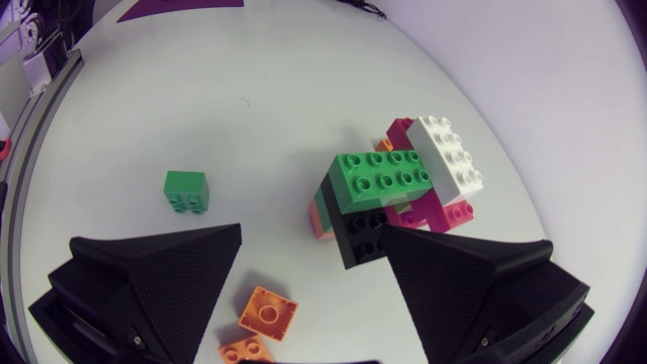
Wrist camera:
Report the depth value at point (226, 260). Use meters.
0.090
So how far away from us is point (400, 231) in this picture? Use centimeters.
9.4
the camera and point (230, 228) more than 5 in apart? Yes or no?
no
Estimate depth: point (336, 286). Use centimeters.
17.1
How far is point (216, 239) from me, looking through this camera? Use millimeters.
82
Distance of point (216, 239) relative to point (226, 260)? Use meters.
0.014
